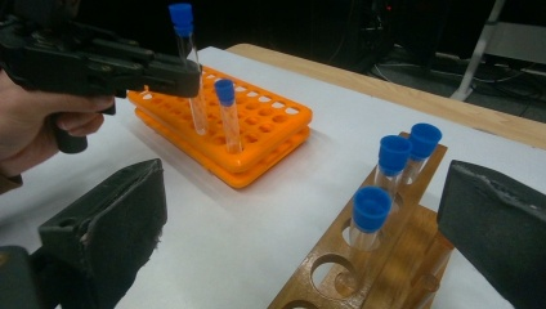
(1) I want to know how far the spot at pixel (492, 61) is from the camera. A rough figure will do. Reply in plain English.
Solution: Around 1691 mm.
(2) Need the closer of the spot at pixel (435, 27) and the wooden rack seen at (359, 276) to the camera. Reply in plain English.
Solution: The wooden rack seen at (359, 276), by the look of it.
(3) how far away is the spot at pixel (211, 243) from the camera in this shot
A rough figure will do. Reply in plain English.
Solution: 255 mm or so.
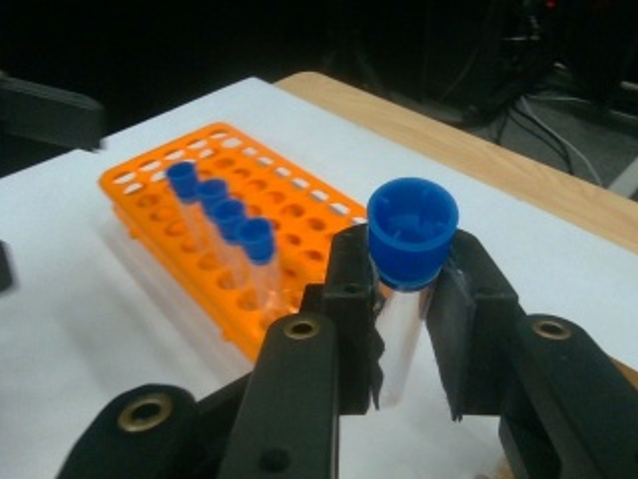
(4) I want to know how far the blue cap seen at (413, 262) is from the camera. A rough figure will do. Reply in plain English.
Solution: Around 76 mm.
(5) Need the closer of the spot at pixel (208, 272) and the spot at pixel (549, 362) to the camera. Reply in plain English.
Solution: The spot at pixel (549, 362), by the look of it.
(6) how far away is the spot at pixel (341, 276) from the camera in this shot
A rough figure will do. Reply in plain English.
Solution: 81 mm or so.
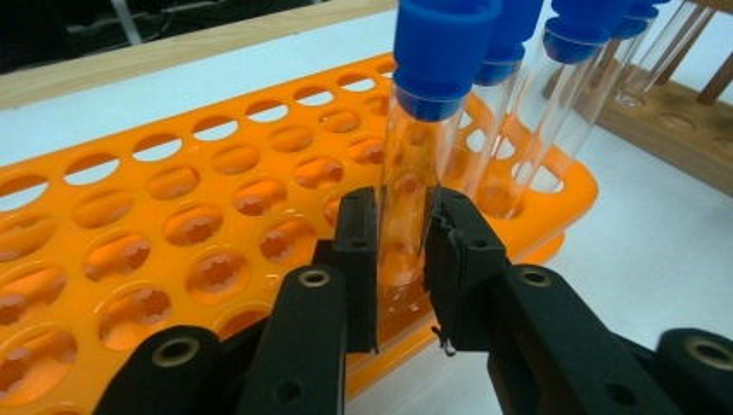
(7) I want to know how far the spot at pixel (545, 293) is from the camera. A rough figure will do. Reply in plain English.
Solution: Around 65 mm.
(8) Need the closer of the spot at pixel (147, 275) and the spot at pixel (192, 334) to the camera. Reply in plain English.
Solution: The spot at pixel (192, 334), by the look of it.
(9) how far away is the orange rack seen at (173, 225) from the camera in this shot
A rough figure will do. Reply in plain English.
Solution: 119 mm or so.
